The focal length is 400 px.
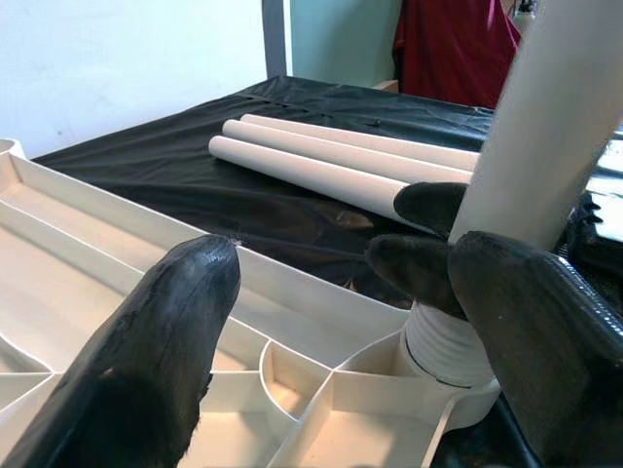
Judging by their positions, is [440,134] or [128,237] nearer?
[128,237]

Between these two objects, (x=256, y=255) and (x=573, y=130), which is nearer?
(x=573, y=130)

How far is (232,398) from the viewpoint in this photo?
0.187 meters

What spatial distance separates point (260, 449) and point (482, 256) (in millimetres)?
140

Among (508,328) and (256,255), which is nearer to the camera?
(508,328)

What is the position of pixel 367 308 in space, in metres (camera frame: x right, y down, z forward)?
(0.027, 0.040, 0.213)

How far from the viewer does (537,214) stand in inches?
5.28

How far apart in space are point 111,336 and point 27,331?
204 millimetres

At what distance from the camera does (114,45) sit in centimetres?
53.5

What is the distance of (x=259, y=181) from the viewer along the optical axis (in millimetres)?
384

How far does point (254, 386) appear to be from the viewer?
18.6 centimetres

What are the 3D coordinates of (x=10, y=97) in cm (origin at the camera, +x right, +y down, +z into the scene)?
(-35.2, -15.6, 45.0)

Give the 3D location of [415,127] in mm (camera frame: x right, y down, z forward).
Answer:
(128, -138, 512)

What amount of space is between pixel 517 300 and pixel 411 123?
1.581ft

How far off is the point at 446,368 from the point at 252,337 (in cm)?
9.5

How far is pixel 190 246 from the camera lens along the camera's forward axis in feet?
0.279

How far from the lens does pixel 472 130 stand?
1.659ft

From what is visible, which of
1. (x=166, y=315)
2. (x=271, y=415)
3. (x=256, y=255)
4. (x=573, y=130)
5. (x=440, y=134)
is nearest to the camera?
(x=166, y=315)

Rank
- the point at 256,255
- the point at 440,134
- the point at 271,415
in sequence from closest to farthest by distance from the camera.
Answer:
the point at 271,415 < the point at 256,255 < the point at 440,134

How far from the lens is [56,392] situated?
58mm

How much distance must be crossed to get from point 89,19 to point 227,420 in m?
0.538

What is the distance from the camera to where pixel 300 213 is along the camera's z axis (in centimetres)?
34.2

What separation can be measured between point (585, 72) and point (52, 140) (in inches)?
22.34
